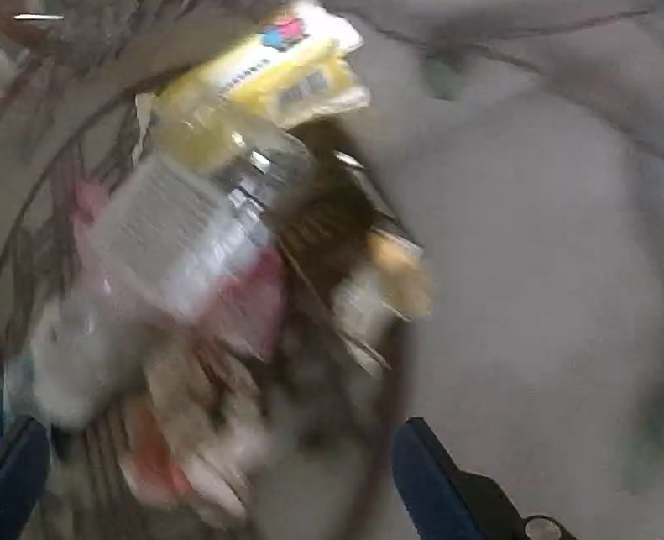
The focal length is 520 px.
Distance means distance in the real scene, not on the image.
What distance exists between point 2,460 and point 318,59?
212 millimetres

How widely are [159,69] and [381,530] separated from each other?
353 millimetres

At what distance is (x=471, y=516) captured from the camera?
0.081 m

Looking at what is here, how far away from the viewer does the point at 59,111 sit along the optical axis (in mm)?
451

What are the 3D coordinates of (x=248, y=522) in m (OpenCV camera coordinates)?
(-0.037, 0.126, 0.234)

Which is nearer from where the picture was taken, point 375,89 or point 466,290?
point 466,290

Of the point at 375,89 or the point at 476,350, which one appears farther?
the point at 375,89

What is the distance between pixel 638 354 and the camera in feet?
0.557

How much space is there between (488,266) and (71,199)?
0.341 meters

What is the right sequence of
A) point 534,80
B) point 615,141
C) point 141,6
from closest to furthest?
point 615,141 → point 534,80 → point 141,6

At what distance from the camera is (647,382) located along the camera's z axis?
0.165 m

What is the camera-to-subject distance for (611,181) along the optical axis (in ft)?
0.620

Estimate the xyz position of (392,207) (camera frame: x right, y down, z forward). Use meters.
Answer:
(0.029, -0.029, 0.238)

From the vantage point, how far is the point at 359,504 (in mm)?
210

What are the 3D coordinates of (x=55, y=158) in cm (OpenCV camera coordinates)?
(-25.5, -10.9, 42.8)

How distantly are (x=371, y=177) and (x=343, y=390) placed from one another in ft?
0.332

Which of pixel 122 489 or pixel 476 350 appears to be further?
pixel 122 489

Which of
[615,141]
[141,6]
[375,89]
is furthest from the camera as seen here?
[141,6]

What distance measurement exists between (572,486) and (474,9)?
0.223 metres

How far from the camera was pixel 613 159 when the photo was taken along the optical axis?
0.623 feet

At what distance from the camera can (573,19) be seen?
209 mm

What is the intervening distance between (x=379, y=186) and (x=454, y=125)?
0.153ft

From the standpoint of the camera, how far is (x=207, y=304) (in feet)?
0.689
